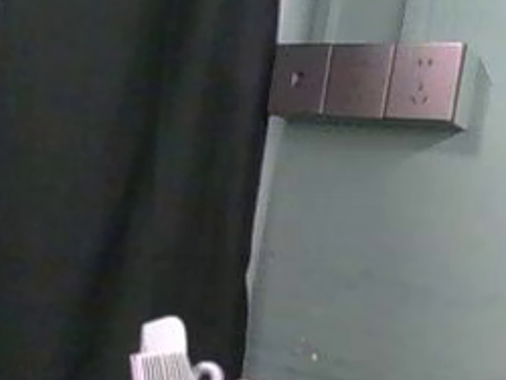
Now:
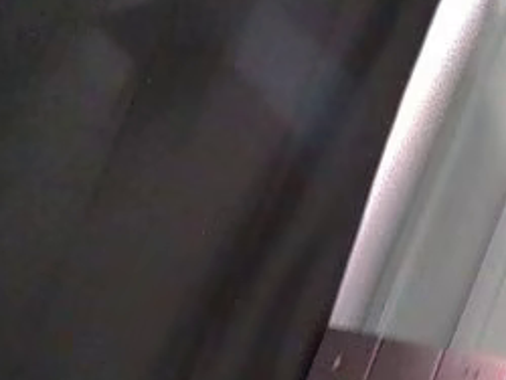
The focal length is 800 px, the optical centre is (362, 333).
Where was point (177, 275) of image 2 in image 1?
[118, 20]
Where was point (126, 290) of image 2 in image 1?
[73, 45]
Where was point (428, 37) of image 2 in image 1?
out of view
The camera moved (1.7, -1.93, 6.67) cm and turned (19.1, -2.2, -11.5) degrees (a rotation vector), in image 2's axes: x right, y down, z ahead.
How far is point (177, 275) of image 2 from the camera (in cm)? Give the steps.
Match in image 1: (118, 20)
Lens distortion: small
With the camera's turn undone = (118, 20) rotated by (-19.1, 2.2, 11.5) degrees = (204, 266)
Parallax in x = 204 − 177 = 27 px
Pixels from centre = 204 − 362 = -158 px
Depth = (focal length × move right − pixels from centre × move ahead) ÷ parallax = (800 × 1.7 − (-158) × 6.67) ÷ 27 = (1360 − (-1053.86)) ÷ 27 = 2413.86 ÷ 27 = 89.4 cm
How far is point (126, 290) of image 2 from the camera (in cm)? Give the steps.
Match in image 1: (73, 45)
Lens distortion: small
With the camera's turn undone = (73, 45) rotated by (-19.1, 2.2, 11.5) degrees = (158, 279)
Parallax in x = 158 − 126 = 32 px
Pixels from centre = 158 − 362 = -204 px
Depth = (focal length × move right − pixels from centre × move ahead) ÷ parallax = (800 × 1.7 − (-204) × 6.67) ÷ 32 = (1360 − (-1360.68)) ÷ 32 = 2720.68 ÷ 32 = 85.0 cm
